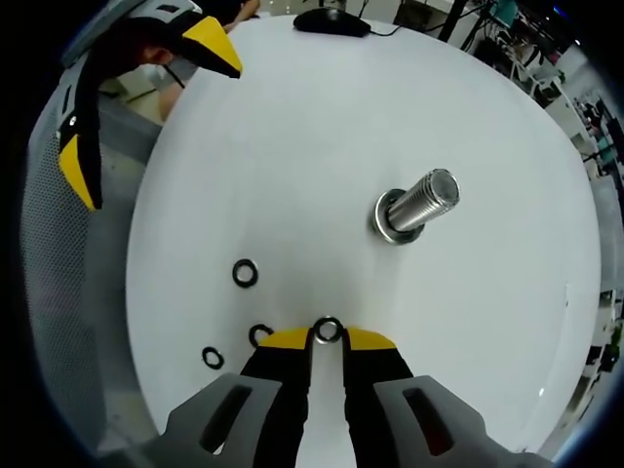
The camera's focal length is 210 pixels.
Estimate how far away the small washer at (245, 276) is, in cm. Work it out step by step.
Actual span ≈ 2.0 cm
Edges: (245, 258), (245, 288)
Apparent span = 288 − 258 = 30 px
Depth = focal length × actual span / apparent span = 210 × 2.0 / 30 = 14.0 cm
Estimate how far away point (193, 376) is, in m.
0.116
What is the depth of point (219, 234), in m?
0.135
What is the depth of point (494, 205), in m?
0.145
